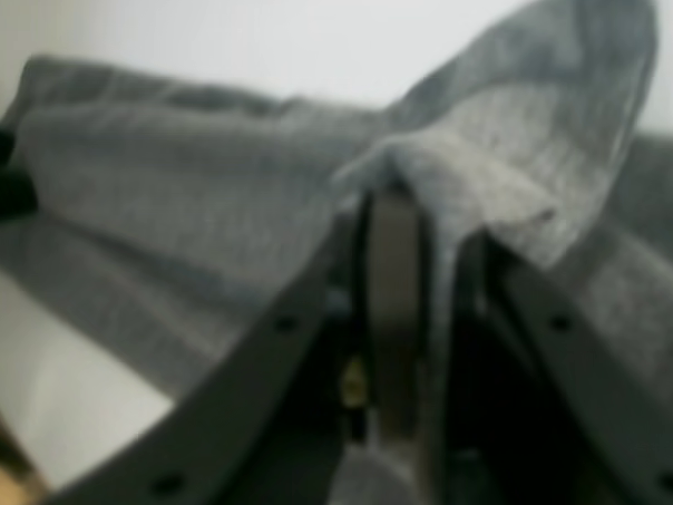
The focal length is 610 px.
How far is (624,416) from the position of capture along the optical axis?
0.205 feet

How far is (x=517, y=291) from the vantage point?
0.09 meters

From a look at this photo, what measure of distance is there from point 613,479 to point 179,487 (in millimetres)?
42

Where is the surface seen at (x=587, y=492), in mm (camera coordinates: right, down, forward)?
(27, 26, 62)

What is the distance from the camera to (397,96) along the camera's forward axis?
9.58 inches

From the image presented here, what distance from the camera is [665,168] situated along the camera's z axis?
0.526 feet

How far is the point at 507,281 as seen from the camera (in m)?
0.09

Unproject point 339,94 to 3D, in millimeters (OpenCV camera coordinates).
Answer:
(3, -68, 266)

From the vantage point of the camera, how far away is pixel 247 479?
0.06 m

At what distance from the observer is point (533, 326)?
80 millimetres

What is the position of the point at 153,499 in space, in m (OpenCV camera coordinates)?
(-0.016, 0.023, 0.058)

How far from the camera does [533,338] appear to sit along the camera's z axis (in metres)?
0.08

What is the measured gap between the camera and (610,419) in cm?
6.2
